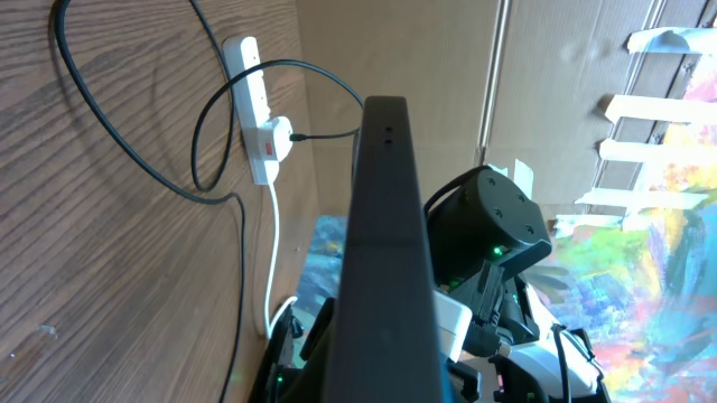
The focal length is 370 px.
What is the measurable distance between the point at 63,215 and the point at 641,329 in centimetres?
157.6

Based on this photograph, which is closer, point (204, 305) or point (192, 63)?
point (192, 63)

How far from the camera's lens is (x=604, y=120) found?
86.0cm

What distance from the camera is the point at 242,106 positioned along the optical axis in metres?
0.480

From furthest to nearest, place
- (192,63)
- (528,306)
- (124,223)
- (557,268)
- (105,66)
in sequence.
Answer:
1. (557,268)
2. (192,63)
3. (528,306)
4. (124,223)
5. (105,66)

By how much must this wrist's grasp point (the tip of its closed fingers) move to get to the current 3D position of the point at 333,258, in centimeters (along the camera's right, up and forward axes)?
(-8.1, -14.2, 105.0)

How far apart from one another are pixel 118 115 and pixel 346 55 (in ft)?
2.051

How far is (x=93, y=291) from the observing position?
0.252 m

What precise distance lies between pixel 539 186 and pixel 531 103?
0.234m

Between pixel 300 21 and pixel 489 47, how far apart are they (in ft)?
1.359

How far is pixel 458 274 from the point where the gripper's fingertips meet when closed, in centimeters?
15.6

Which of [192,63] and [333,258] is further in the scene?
[333,258]

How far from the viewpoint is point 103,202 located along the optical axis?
260 millimetres

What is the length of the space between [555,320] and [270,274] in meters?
0.416

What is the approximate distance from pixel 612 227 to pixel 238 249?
1030 mm

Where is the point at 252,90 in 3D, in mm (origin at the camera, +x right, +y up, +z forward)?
(-141, 147, 478)

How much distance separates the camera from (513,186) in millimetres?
247

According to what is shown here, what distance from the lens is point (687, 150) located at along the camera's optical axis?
0.888 meters

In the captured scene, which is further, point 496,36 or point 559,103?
point 559,103

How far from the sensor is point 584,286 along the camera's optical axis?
1.146 metres

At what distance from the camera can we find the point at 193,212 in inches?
14.95

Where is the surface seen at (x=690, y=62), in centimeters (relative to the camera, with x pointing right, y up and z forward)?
(71.7, 30.3, 78.2)

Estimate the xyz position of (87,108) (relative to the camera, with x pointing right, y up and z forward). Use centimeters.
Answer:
(-18.5, 6.4, 24.6)

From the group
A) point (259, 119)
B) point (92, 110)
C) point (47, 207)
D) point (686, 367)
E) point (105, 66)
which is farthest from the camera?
point (686, 367)

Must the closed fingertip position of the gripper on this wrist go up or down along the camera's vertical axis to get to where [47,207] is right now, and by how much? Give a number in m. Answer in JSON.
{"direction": "up", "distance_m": 0.030}

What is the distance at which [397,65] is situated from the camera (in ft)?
2.696

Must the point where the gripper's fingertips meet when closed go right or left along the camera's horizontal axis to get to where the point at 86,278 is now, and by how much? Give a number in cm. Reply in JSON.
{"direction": "left", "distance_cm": 18.5}
